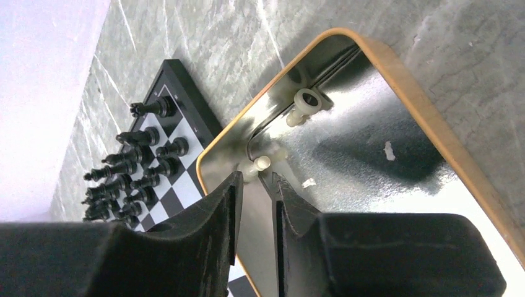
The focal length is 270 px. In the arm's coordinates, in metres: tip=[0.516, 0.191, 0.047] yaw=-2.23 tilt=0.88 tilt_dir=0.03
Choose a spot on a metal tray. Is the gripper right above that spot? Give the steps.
Metal tray: at (325, 153)
Where the gripper would land: (291, 166)
Gap right in the image ≈ 0.024 m
Gap up in the image ≈ 0.012 m
Image right, in the arm's axes = (cos(yaw), sin(yaw)) = (cos(-2.23), sin(-2.23)) = (-0.612, -0.790)
Image up, in the arm's axes = (-sin(yaw), cos(yaw)) = (0.790, -0.612)
Move = gap right × image right + gap up × image up = 0.024 × (-0.612, -0.790) + 0.012 × (0.790, -0.612) = (-0.005, -0.026) m
Target = tip + move = (0.516, 0.191) + (-0.005, -0.026) = (0.511, 0.165) m
Distance to move = √((-0.005)² + (-0.026)²) = 0.026 m
Lined up (within 0.02 m)? 0.026 ≥ 0.02, so no
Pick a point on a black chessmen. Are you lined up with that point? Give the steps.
Black chessmen: at (163, 107)
Where the gripper would land: (291, 166)
Gap right in the image ≈ -0.106 m
Gap up in the image ≈ 0.034 m
Image right, in the arm's axes = (cos(yaw), sin(yaw)) = (cos(-2.23), sin(-2.23)) = (-0.612, -0.790)
Image up, in the arm's axes = (-sin(yaw), cos(yaw)) = (0.790, -0.612)
Move = gap right × image right + gap up × image up = -0.106 × (-0.612, -0.790) + 0.034 × (0.790, -0.612) = (0.092, 0.063) m
Target = tip + move = (0.516, 0.191) + (0.092, 0.063) = (0.608, 0.254) m
Distance to move = √(0.092² + 0.063²) = 0.112 m
Lined up (within 0.02 m)? 0.112 ≥ 0.02, so no
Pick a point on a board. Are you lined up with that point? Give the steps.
Board: at (194, 125)
Where the gripper would land: (291, 166)
Gap right in the image ≈ -0.078 m
Gap up in the image ≈ 0.022 m
Image right, in the arm's axes = (cos(yaw), sin(yaw)) = (cos(-2.23), sin(-2.23)) = (-0.612, -0.790)
Image up, in the arm's axes = (-sin(yaw), cos(yaw)) = (0.790, -0.612)
Move = gap right × image right + gap up × image up = -0.078 × (-0.612, -0.790) + 0.022 × (0.790, -0.612) = (0.065, 0.048) m
Target = tip + move = (0.516, 0.191) + (0.065, 0.048) = (0.581, 0.239) m
Distance to move = √(0.065² + 0.048²) = 0.081 m
Lined up (within 0.02 m)? 0.081 ≥ 0.02, so no
